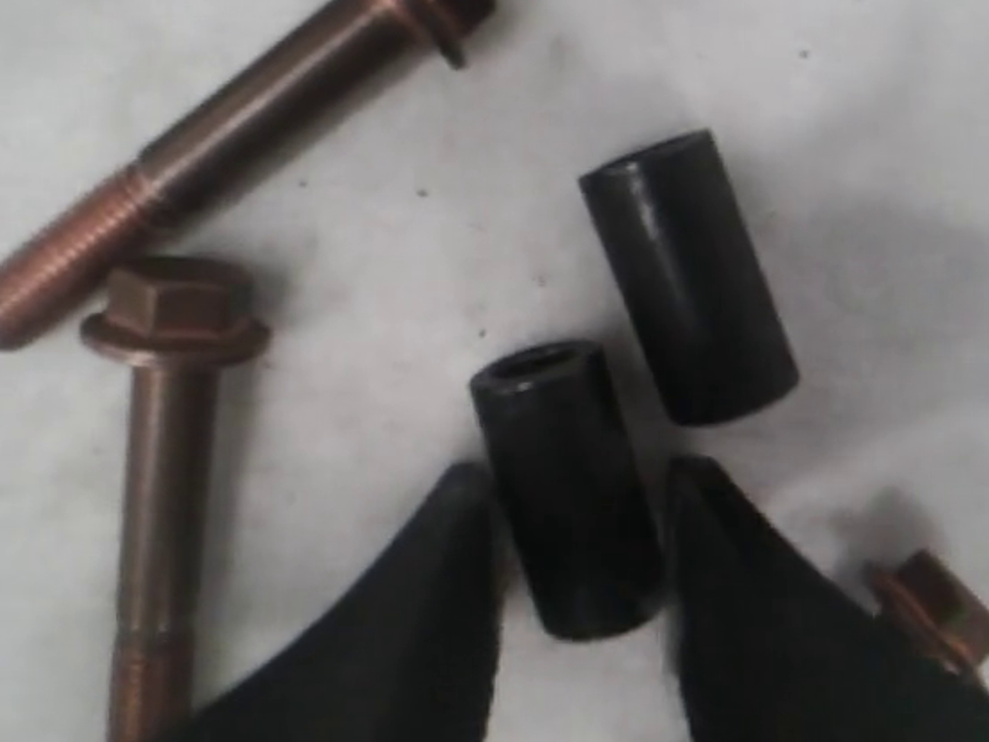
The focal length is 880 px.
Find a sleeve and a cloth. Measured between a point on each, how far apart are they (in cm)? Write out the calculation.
Sleeve: pixel (557, 501), depth ≈ 10.4 cm
Cloth: pixel (930, 154), depth ≈ 12.3 cm
Offset across the image ≈ 6.7 cm
Depth offset = 12.3 - 10.4 = 1.9 cm
Total distance = √(offset across the image² + depth offset²) = √(6.7² + 1.9²) = 7.0 cm
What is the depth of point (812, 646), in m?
0.072
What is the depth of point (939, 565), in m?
0.120
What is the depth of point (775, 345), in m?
0.108
